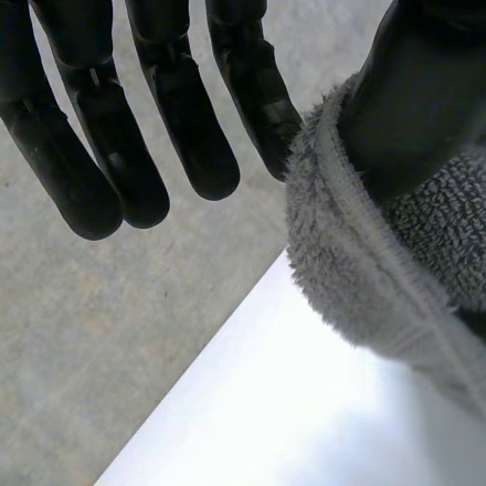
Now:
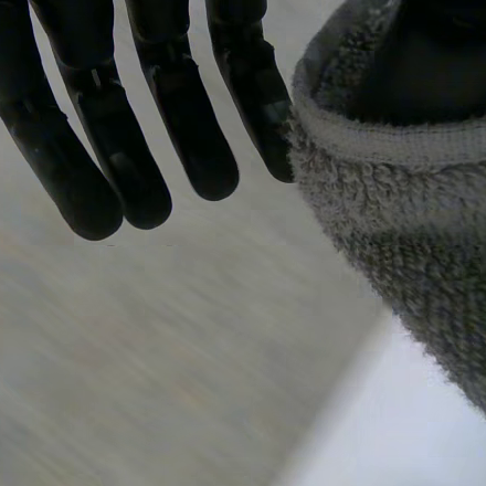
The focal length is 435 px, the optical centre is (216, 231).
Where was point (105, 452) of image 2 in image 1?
[12, 358]
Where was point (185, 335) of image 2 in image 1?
[87, 268]
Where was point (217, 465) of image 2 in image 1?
[106, 373]
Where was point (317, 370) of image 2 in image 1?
[197, 304]
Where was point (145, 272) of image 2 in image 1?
[56, 213]
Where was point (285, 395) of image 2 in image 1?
[168, 322]
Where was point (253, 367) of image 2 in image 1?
[143, 298]
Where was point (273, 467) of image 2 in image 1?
[153, 378]
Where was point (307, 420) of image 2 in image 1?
[184, 342]
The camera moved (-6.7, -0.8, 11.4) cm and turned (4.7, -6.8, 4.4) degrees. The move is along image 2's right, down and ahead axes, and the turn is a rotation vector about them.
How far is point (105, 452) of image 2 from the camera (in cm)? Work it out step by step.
In image 1: (12, 358)
Lens distortion: small
Corrected for the turn = (12, 358) rotated by (-4.7, 6.8, -4.4) degrees = (78, 404)
Parallax in y = 404 − 452 = -48 px
Pixels from centre = 404 − 231 = 173 px
Depth = (focal length × move down − pixels from centre × move ahead) / parallax = (435 × (-0.8) − 173 × 11.4) / (-48) = (-348 − 1972.2) / (-48) = -2320.2 / (-48) = 48.3 cm
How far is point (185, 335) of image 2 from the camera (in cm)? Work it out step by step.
In image 1: (87, 268)
Lens distortion: small
Corrected for the turn = (87, 268) rotated by (-4.7, 6.8, -4.4) degrees = (145, 310)
Parallax in x = 145 − 185 = -40 px
Pixels from centre = 145 − 216 = -71 px
Depth = (focal length × move right − pixels from centre × move ahead) / parallax = (435 × (-6.7) − (-71) × 11.4) / (-40) = (-2914.5 − (-809.4)) / (-40) = -2105.1 / (-40) = 52.6 cm
